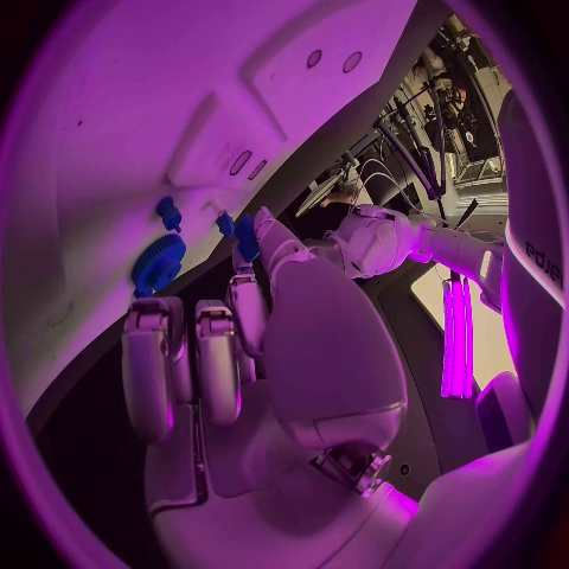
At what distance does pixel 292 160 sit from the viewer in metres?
0.227

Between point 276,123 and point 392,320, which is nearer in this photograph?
point 276,123

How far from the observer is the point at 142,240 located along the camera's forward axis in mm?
98

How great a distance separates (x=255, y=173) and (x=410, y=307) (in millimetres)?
2310

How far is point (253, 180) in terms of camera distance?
0.169 m

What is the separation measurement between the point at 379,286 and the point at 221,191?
2.725 m

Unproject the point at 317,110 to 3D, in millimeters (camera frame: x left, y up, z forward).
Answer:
(-39, 143, 126)

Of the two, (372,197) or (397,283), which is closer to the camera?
(372,197)

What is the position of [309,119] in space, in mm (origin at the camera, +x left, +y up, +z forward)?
(-32, 140, 134)

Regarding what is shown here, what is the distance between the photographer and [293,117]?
0.113m

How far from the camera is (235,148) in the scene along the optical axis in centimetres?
9.9

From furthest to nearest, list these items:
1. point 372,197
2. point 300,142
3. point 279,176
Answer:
1. point 372,197
2. point 279,176
3. point 300,142

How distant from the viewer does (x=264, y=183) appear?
0.227 meters

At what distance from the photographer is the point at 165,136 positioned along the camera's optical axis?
5.4 centimetres

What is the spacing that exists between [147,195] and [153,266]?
6.6 centimetres

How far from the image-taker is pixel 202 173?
0.094 metres

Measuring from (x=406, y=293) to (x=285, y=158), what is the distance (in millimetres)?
2455

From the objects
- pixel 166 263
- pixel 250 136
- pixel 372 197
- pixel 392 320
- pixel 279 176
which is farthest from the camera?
pixel 392 320

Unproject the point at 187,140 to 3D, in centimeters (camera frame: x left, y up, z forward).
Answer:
(5.0, 6.2, 6.5)

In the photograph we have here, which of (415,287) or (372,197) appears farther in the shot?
(415,287)

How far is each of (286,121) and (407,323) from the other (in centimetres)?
216.0

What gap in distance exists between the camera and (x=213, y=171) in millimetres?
102

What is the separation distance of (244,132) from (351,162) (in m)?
1.316
